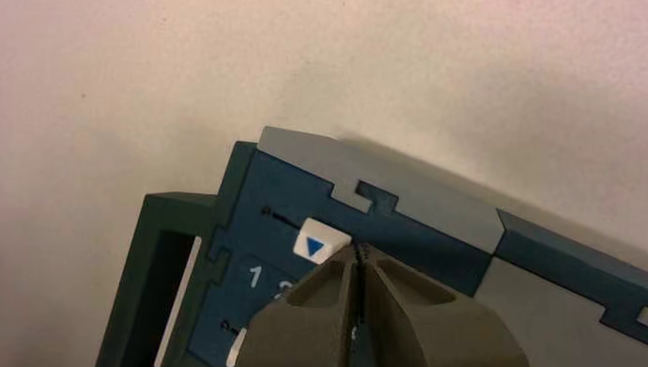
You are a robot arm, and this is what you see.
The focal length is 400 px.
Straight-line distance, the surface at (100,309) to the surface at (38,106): 18 centimetres.
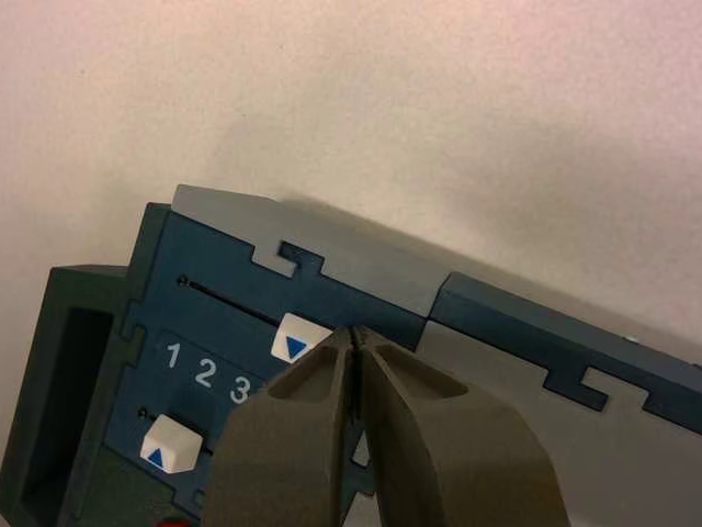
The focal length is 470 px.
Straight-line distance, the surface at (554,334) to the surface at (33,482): 22 centimetres.
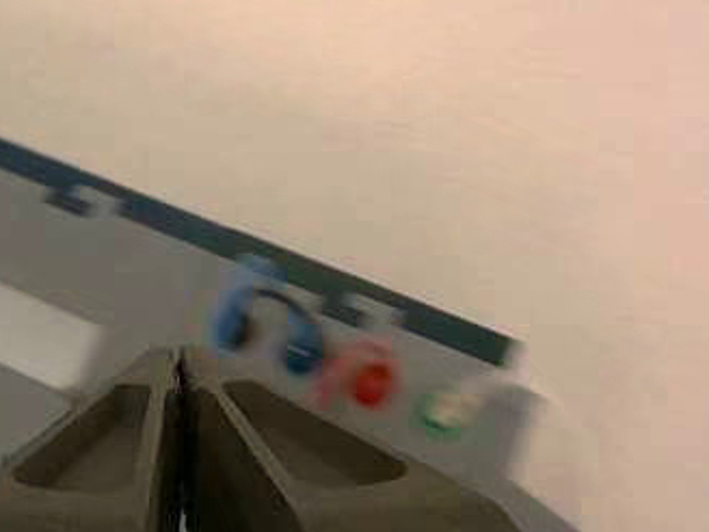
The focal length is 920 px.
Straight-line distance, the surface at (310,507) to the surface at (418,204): 33 centimetres.
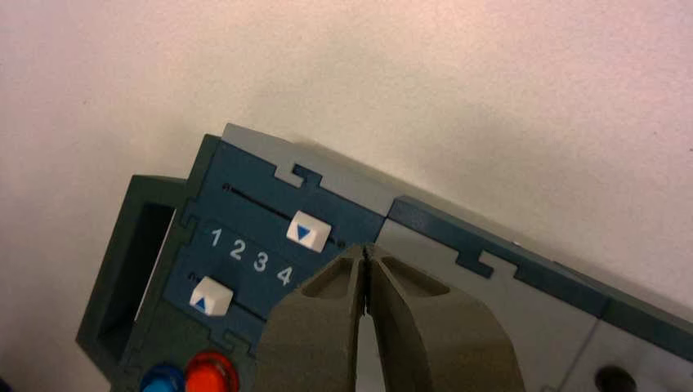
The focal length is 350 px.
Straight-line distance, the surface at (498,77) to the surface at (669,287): 17 centimetres.
